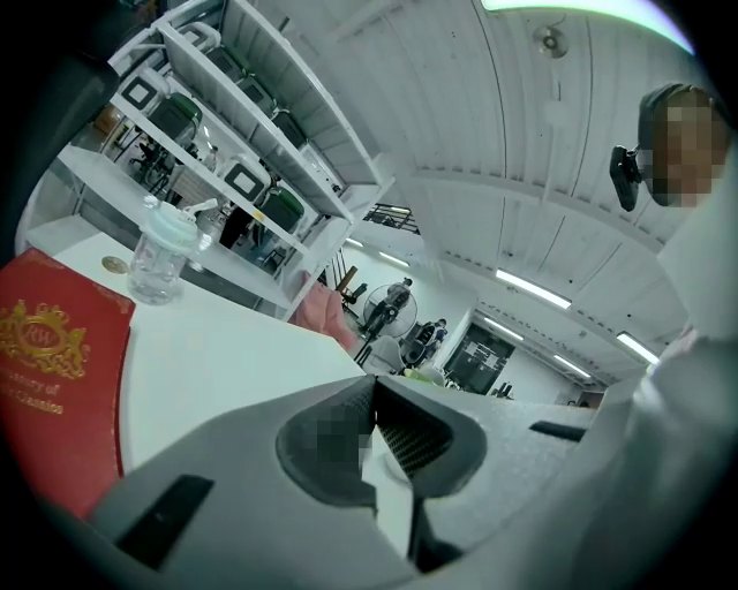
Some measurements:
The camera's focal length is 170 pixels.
Please report the distance between the lens and the point at (278, 368). Give it in m. 0.31 metres
How far away does the point at (291, 257) sit from the point where this was shot in m? 1.61 metres
how far away is the point at (502, 239) from the point at (217, 246)
Give it in m. 3.30 metres
From the camera's point of view, is the point at (502, 239) more than 1 metre away? Yep
